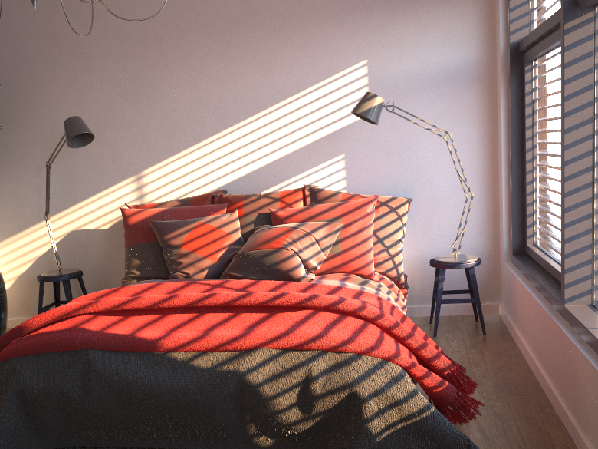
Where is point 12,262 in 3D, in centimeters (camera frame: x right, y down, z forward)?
(-232, 31, 545)

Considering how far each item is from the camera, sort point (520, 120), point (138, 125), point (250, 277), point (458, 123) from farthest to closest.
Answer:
point (138, 125) → point (458, 123) → point (520, 120) → point (250, 277)

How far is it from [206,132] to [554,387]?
3050 mm

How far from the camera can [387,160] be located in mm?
4930

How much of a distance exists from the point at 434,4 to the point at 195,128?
190 centimetres

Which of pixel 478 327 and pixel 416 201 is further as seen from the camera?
pixel 416 201

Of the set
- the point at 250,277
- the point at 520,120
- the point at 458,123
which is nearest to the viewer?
the point at 250,277

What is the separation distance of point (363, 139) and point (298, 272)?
142 cm

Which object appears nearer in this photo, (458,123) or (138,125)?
(458,123)

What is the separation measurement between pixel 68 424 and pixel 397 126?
9.99 feet

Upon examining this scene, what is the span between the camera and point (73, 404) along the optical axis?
2907 millimetres

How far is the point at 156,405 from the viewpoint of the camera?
285 centimetres

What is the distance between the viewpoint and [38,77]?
5.23 meters

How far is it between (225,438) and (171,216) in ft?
6.91

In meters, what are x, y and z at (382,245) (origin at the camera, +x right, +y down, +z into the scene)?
(0.55, 0.14, 4.51)

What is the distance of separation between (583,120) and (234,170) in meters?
2.67

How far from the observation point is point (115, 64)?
5.13 m

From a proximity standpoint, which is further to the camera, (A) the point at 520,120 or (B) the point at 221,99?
(B) the point at 221,99

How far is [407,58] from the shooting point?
483 cm

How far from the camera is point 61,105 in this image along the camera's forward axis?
5.23 m

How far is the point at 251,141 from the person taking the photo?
506 centimetres

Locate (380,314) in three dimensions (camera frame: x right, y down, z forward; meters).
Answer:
(0.37, 0.41, 3.05)

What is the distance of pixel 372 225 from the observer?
4.43 metres
